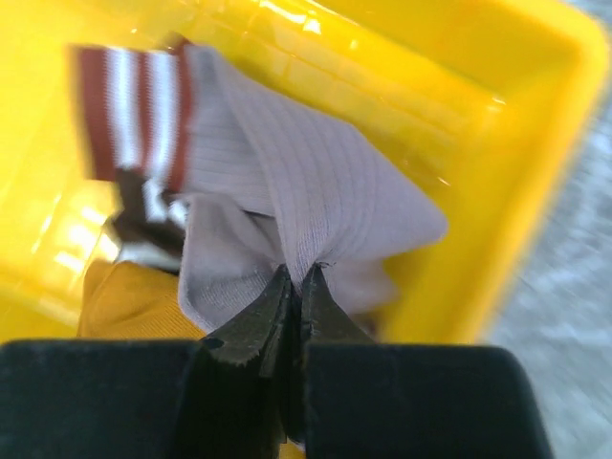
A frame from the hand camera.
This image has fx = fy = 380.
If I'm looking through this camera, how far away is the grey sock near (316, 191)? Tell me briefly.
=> Its depth is about 5.7 inches.
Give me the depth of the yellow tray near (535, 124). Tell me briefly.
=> Roughly 6.6 inches from the viewpoint.
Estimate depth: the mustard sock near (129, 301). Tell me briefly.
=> I'd say 6.3 inches.
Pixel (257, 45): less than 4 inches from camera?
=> no
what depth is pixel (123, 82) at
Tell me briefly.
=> Maybe 6.6 inches.
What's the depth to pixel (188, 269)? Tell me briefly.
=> Looks like 5.5 inches.
